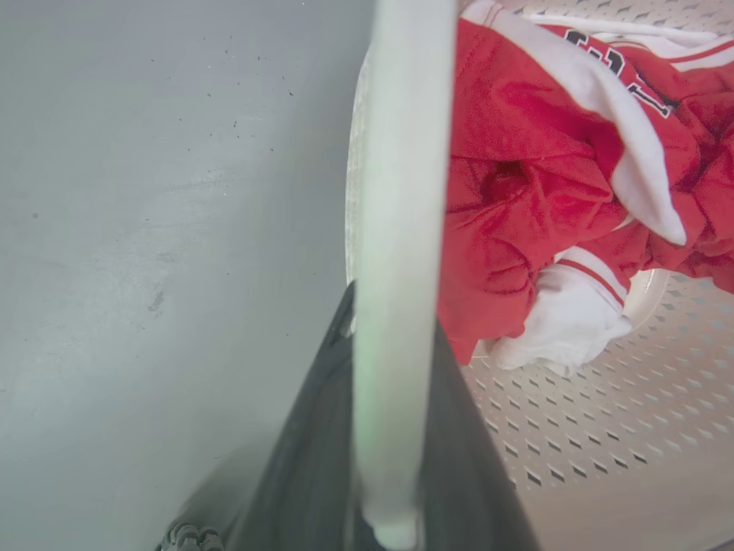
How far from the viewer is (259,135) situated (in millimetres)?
333

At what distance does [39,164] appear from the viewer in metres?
0.313

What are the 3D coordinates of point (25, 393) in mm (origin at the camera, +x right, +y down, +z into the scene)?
(-304, 105, 343)

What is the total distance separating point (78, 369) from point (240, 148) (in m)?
0.244

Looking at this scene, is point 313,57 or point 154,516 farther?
point 154,516

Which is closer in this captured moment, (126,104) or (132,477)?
(126,104)

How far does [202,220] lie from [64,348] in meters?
0.165

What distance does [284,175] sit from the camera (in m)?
0.341

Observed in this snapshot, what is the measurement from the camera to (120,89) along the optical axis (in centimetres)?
31.2

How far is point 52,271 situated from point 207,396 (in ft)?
0.564

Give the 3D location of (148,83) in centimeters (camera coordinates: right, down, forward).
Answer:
(-18.2, -16.0, 31.4)

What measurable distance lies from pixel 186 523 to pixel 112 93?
407 mm

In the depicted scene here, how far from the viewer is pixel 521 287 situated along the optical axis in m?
0.196

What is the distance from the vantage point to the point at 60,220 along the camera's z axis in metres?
0.322

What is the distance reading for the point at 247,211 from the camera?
0.343 m

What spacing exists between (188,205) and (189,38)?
13.9cm

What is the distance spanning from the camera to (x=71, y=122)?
311 mm

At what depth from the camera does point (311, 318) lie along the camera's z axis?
0.378 metres

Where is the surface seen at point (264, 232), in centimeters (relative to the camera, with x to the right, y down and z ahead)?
(-9.3, -4.0, 34.9)

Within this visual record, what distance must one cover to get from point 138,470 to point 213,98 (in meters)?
0.361

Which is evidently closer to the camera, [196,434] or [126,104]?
[126,104]
